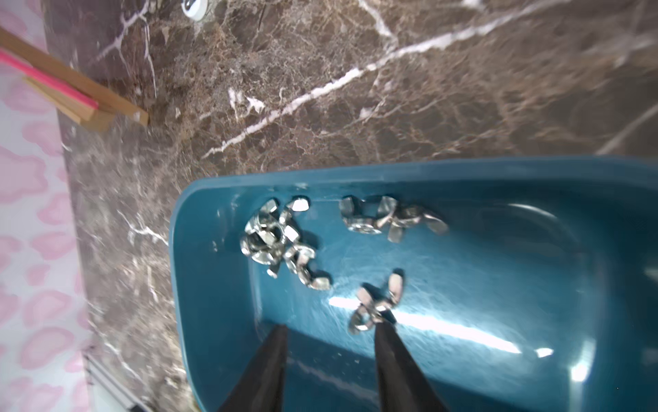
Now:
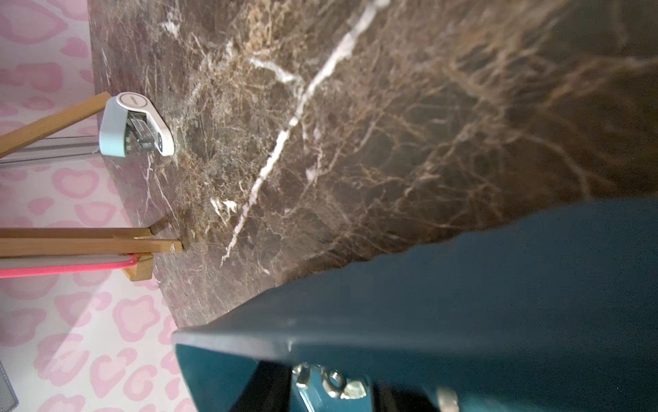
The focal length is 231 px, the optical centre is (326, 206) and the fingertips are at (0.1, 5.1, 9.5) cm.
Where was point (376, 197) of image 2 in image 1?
[410, 150]
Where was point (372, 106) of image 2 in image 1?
[440, 89]
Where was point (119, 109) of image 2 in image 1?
out of view
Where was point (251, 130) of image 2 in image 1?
[323, 52]
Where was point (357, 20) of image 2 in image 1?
[460, 30]
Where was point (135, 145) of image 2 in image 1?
out of view
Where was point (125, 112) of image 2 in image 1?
out of view
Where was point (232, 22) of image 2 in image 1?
out of view
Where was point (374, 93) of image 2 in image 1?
[446, 82]
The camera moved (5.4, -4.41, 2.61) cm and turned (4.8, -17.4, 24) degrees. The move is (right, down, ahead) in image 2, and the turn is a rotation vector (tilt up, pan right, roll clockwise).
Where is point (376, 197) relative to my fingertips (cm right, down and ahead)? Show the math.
Match in image 1: (410, 150)
Lens distortion: small
With the camera's turn undone = (410, 150) rotated by (-4.8, 17.4, -24) degrees = (464, 114)
Shift in x = 464 - 376 = 88 px
Pixels from centre = 464 - 326 = 138 px
Depth = (focal length * move right - pixels from centre * move ahead) / shift = (231 * 5.4 - 138 * 2.61) / 88 = (1247.4 - 360.18) / 88 = 887.22 / 88 = 10.1 cm
Right of the camera = (x - centre x) * depth / focal length = (376 - 326) * 10.1 / 231 = 2.2 cm
Down from the camera = (y - centre y) * depth / focal length = (197 - 206) * 10.1 / 231 = -0.4 cm
Offset = (right, down, depth) - fingertips = (2.2, -0.4, 10.1) - (0.1, 5.1, 9.5) = (2.1, -5.5, 0.6) cm
Is that point where the fingertips would close? no
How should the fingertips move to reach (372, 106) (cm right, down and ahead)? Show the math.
Match in image 1: (440, 89)
Lens distortion: small
With the camera's turn undone = (440, 89) rotated by (-4.8, 17.4, -24) degrees = (466, 38)
Shift in x = 466 - 372 = 94 px
Pixels from centre = 466 - 326 = 140 px
Depth = (focal length * move right - pixels from centre * move ahead) / shift = (231 * 5.4 - 140 * 2.61) / 94 = (1247.4 - 365.4) / 94 = 882 / 94 = 9.4 cm
Right of the camera ≈ 1.9 cm
Down from the camera ≈ -3.8 cm
Offset = (right, down, depth) - fingertips = (1.9, -3.8, 9.4) - (0.1, 5.1, 9.5) = (1.8, -8.9, -0.1) cm
Is that point where the fingertips would close? no
